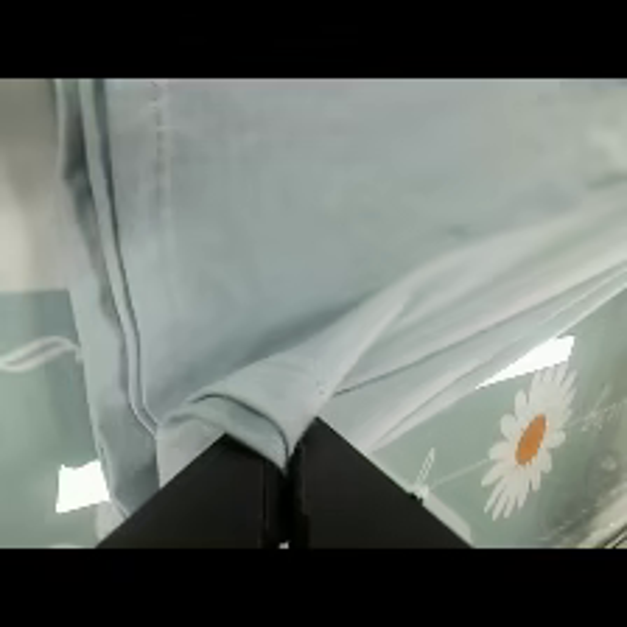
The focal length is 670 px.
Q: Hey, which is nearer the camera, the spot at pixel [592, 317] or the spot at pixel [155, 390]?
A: The spot at pixel [155, 390]
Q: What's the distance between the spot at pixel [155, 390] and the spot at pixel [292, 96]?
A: 11.0 cm
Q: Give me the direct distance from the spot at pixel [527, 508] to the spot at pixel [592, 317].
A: 15.4 cm
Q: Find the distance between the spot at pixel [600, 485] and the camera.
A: 62.4 cm
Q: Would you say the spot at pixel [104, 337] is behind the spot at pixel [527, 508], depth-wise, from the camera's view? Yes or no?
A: No
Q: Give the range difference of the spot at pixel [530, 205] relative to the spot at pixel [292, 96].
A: 12.5 cm
